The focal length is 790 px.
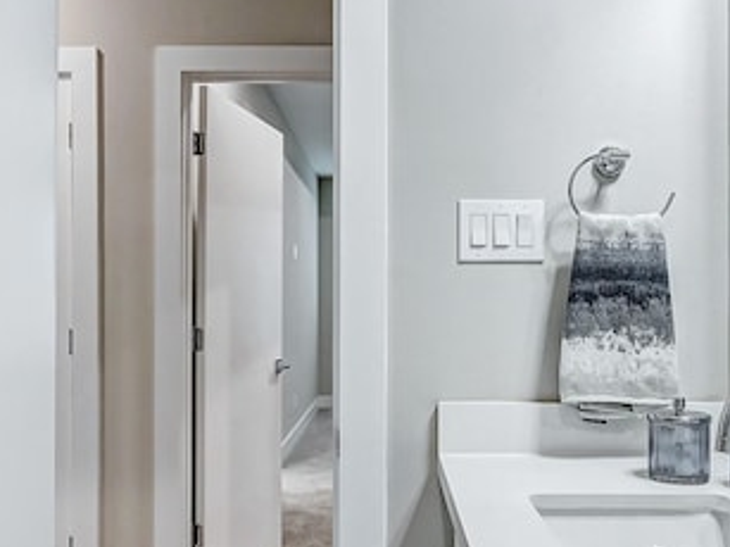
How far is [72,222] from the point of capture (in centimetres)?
266

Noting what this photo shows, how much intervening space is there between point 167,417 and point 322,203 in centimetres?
643

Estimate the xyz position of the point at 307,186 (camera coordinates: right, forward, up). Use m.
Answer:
(-0.52, 7.57, 0.81)

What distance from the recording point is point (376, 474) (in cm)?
144

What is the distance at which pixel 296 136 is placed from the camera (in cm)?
615

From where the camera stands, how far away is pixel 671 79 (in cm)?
146

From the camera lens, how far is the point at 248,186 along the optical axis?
124 inches

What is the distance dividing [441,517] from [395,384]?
0.87ft

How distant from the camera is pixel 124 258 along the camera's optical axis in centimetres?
267

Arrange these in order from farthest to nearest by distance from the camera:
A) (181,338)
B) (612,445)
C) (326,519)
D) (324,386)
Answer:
(324,386) > (326,519) > (181,338) > (612,445)

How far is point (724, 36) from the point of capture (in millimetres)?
1469

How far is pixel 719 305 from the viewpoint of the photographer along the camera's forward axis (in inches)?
57.2

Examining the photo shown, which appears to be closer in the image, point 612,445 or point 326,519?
point 612,445

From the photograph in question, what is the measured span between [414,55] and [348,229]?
1.13 ft

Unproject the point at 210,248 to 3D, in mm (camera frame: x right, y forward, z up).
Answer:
(-526, 2805, 83)

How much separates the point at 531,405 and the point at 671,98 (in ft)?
2.07

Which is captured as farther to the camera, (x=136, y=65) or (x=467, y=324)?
(x=136, y=65)

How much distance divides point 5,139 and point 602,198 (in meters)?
1.03

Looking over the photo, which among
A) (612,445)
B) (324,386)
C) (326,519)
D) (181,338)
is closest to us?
(612,445)

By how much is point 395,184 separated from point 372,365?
0.34 m

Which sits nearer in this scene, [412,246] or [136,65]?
[412,246]

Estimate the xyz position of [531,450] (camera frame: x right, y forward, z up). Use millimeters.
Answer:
(309, 1428, -327)

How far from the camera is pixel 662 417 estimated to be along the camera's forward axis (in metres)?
1.25
